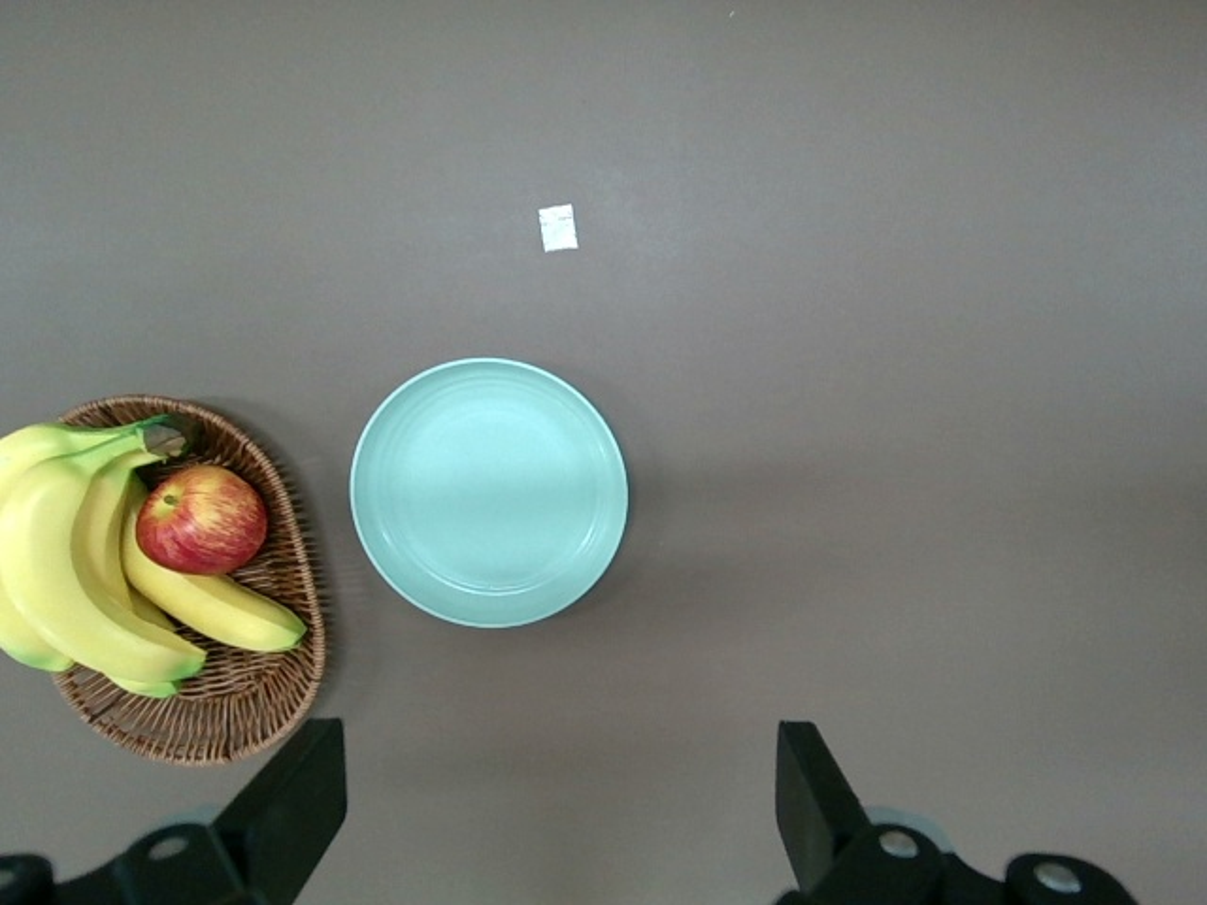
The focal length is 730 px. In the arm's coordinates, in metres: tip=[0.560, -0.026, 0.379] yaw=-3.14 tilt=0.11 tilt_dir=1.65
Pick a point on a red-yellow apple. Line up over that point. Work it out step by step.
Red-yellow apple: at (202, 523)
Spot straight below the gripper: (590, 444)
Gap right in the image ~ -0.252 m
Gap up in the image ~ -0.035 m
Image right, in the arm's axes = (cos(yaw), sin(yaw)) = (cos(-3.14), sin(-3.14)) = (-1.000, -0.002)
Image up, in the arm's axes = (-sin(yaw), cos(yaw)) = (0.002, -1.000)
Move = gap right * image right + gap up * image up = -0.252 * (-1.000, -0.002) + (-0.035) * (0.002, -1.000) = (0.252, 0.036) m
New position = tip + move = (0.560, -0.026) + (0.252, 0.036) = (0.812, 0.010) m
Distance to move = sqrt(0.252**2 + 0.036**2) = 0.255 m
Already lined up (within 0.02 m)? 0.255 >= 0.02, so no
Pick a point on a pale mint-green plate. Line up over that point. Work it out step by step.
Pale mint-green plate: at (487, 472)
Spot straight below the gripper: (590, 444)
Gap right in the image ~ -0.077 m
Gap up in the image ~ -0.020 m
Image right, in the arm's axes = (cos(yaw), sin(yaw)) = (cos(-3.14), sin(-3.14)) = (-1.000, -0.002)
Image up, in the arm's axes = (-sin(yaw), cos(yaw)) = (0.002, -1.000)
Move = gap right * image right + gap up * image up = -0.077 * (-1.000, -0.002) + (-0.020) * (0.002, -1.000) = (0.077, 0.020) m
New position = tip + move = (0.560, -0.026) + (0.077, 0.020) = (0.637, -0.006) m
Distance to move = sqrt(0.077**2 + 0.020**2) = 0.080 m
Already lined up (within 0.02 m)? 0.080 >= 0.02, so no
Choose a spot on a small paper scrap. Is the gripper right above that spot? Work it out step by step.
Small paper scrap: at (559, 234)
Spot straight below the gripper: (590, 444)
Gap right in the image ~ -0.020 m
Gap up in the image ~ 0.149 m
Image right, in the arm's axes = (cos(yaw), sin(yaw)) = (cos(-3.14), sin(-3.14)) = (-1.000, -0.002)
Image up, in the arm's axes = (-sin(yaw), cos(yaw)) = (0.002, -1.000)
Move = gap right * image right + gap up * image up = -0.020 * (-1.000, -0.002) + 0.149 * (0.002, -1.000) = (0.020, -0.149) m
New position = tip + move = (0.560, -0.026) + (0.020, -0.149) = (0.580, -0.175) m
Distance to move = sqrt(0.020**2 + (-0.149)**2) = 0.150 m
Lined up (within 0.02 m)? 0.150 >= 0.02, so no
